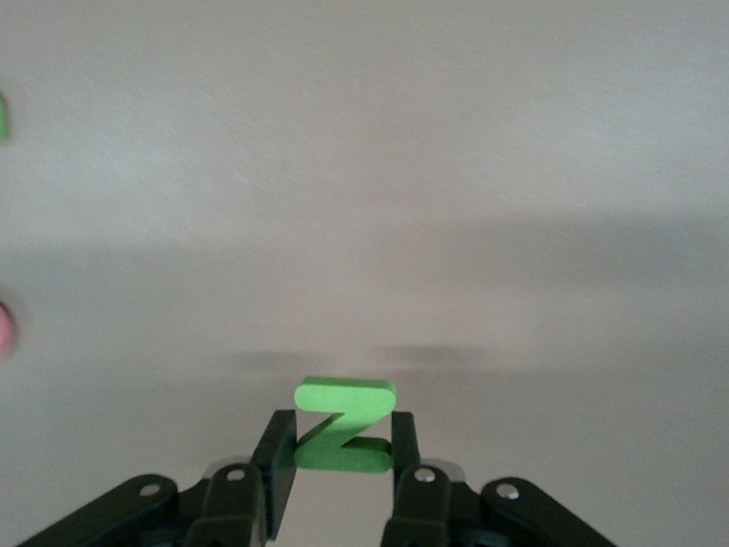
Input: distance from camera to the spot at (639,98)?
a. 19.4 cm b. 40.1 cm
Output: a
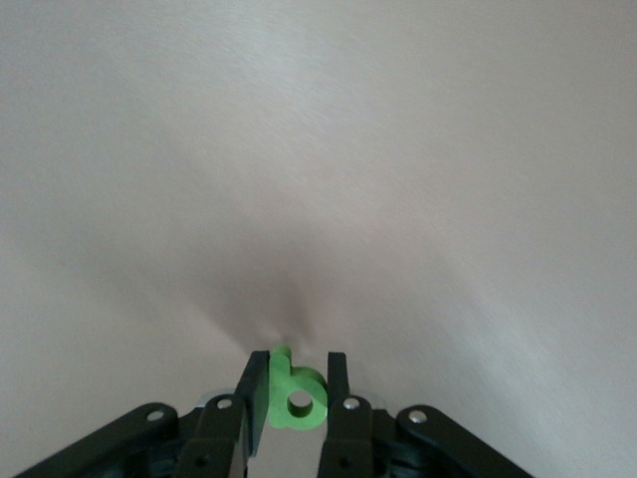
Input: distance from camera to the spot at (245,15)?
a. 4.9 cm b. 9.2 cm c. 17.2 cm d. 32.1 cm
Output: c
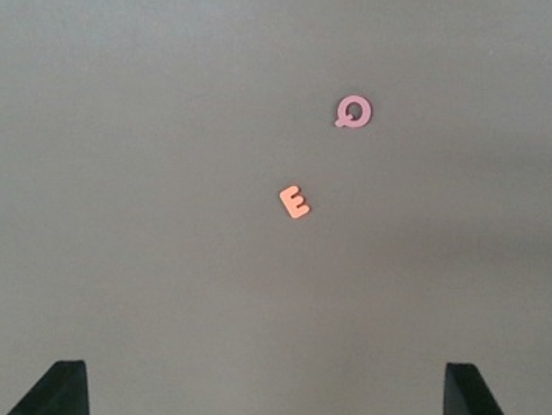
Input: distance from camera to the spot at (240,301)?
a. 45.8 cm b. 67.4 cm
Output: b
